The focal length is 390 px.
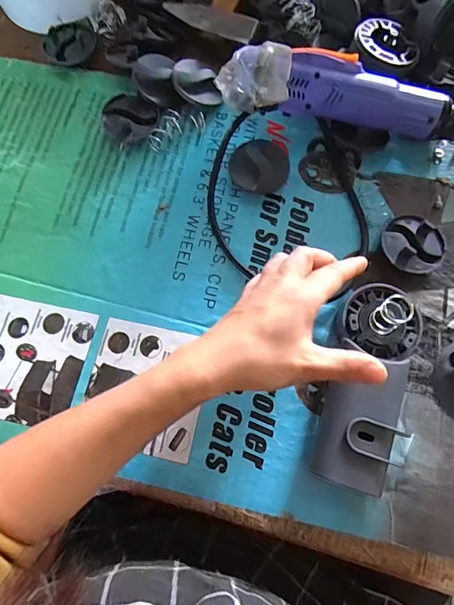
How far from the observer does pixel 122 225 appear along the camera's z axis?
0.374 metres

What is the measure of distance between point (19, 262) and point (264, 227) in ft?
0.776

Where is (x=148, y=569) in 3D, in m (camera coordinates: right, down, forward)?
(-0.046, 0.157, 0.229)

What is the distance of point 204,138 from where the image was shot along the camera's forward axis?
399 millimetres

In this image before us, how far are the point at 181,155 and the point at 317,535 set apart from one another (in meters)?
0.360

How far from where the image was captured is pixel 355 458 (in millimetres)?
280

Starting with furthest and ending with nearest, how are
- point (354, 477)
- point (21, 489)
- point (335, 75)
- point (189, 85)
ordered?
point (189, 85), point (335, 75), point (354, 477), point (21, 489)

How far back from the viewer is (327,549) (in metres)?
0.299

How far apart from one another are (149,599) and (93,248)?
27.9 centimetres

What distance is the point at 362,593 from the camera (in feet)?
1.345

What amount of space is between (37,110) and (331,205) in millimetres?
328

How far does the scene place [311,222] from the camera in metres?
0.370

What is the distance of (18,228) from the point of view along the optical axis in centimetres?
38.3

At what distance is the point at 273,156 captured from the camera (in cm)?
36.5

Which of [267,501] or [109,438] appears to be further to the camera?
[267,501]

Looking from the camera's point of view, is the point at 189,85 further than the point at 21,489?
Yes

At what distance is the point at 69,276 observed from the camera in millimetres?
368

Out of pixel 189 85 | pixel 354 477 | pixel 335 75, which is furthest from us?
pixel 189 85

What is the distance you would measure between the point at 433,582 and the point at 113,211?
1.338ft

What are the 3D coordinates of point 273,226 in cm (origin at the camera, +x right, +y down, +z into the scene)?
(4.4, -7.2, 37.1)

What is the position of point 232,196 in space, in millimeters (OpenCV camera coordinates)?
(5, -104, 381)

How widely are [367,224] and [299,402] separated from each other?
174mm

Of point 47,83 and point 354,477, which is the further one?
point 47,83
